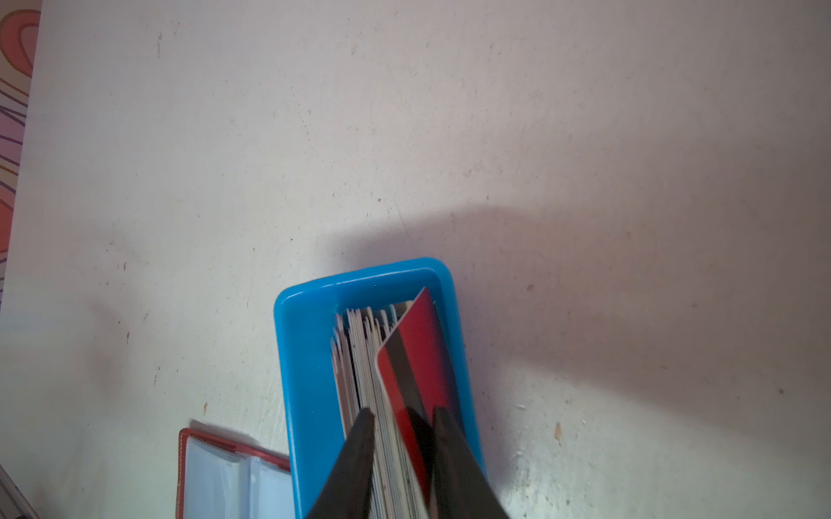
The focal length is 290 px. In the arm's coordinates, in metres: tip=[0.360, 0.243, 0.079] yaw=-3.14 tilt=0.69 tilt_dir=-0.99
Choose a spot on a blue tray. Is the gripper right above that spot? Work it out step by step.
Blue tray: at (307, 307)
Going straight down, the gripper lands at: (446, 372)
Error right in the picture ~ -0.056 m
Error up in the picture ~ 0.033 m
Picture right, in the arm's axes = (cos(yaw), sin(yaw)) = (cos(-3.14), sin(-3.14)) = (-1.000, -0.002)
Picture up, in the arm's axes = (-sin(yaw), cos(yaw)) = (0.002, -1.000)
Move = error right * picture right + error up * picture up = -0.056 * (-1.000, -0.002) + 0.033 * (0.002, -1.000) = (0.056, -0.033) m
New position = tip + move = (0.360, 0.243) + (0.056, -0.033) = (0.416, 0.210) m
Distance to move = sqrt(0.056**2 + (-0.033)**2) = 0.065 m
Lined up (within 0.02 m)? 0.065 >= 0.02, so no
